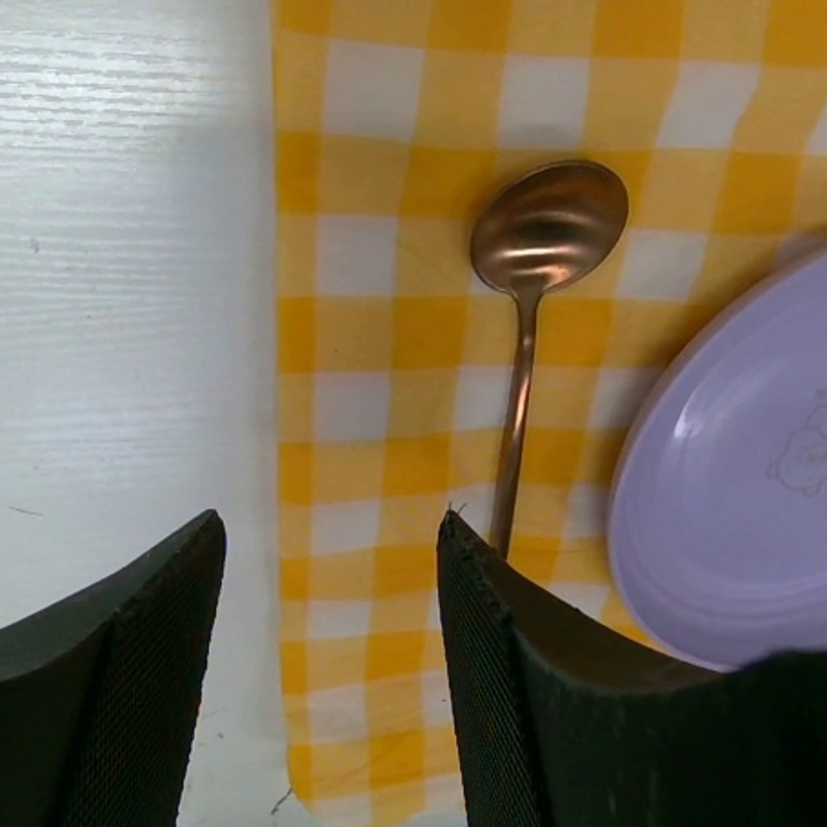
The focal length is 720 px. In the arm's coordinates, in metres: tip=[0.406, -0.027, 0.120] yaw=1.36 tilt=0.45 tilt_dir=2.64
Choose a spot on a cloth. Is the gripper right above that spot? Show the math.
Cloth: at (764, 128)
Where the gripper would land: (297, 365)
Gap right in the picture ≈ 0.146 m
Gap up in the picture ≈ 0.074 m
Picture right, in the arm's axes = (cos(yaw), sin(yaw)) = (cos(1.36), sin(1.36)) = (0.209, 0.978)
Picture up, in the arm's axes = (-sin(yaw), cos(yaw)) = (-0.978, 0.209)
Move = gap right · picture right + gap up · picture up = 0.146 · (0.209, 0.978) + 0.074 · (-0.978, 0.209) = (-0.042, 0.158) m
Goal = tip + move = (0.406, -0.027) + (-0.042, 0.158) = (0.364, 0.131) m
Length of the move = √((-0.042)² + 0.158²) = 0.163 m
Lined up (within 0.02 m)? 0.163 ≥ 0.02, so no
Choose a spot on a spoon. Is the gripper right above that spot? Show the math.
Spoon: at (555, 222)
Where the gripper would land: (297, 365)
Gap right in the picture ≈ 0.077 m
Gap up in the picture ≈ 0.047 m
Picture right, in the arm's axes = (cos(yaw), sin(yaw)) = (cos(1.36), sin(1.36)) = (0.209, 0.978)
Picture up, in the arm's axes = (-sin(yaw), cos(yaw)) = (-0.978, 0.209)
Move = gap right · picture right + gap up · picture up = 0.077 · (0.209, 0.978) + 0.047 · (-0.978, 0.209) = (-0.030, 0.085) m
Goal = tip + move = (0.406, -0.027) + (-0.030, 0.085) = (0.376, 0.058) m
Length of the move = √((-0.030)² + 0.085²) = 0.090 m
Lined up (within 0.02 m)? 0.090 ≥ 0.02, so no
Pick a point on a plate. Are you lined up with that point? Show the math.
Plate: at (773, 513)
Where the gripper would land: (297, 365)
Gap right in the picture ≈ 0.198 m
Gap up in the picture ≈ -0.074 m
Picture right, in the arm's axes = (cos(yaw), sin(yaw)) = (cos(1.36), sin(1.36)) = (0.209, 0.978)
Picture up, in the arm's axes = (-sin(yaw), cos(yaw)) = (-0.978, 0.209)
Move = gap right · picture right + gap up · picture up = 0.198 · (0.209, 0.978) + (-0.074) · (-0.978, 0.209) = (0.114, 0.178) m
Goal = tip + move = (0.406, -0.027) + (0.114, 0.178) = (0.520, 0.151) m
Length of the move = √(0.114² + 0.178²) = 0.211 m
Lined up (within 0.02 m)? 0.211 ≥ 0.02, so no
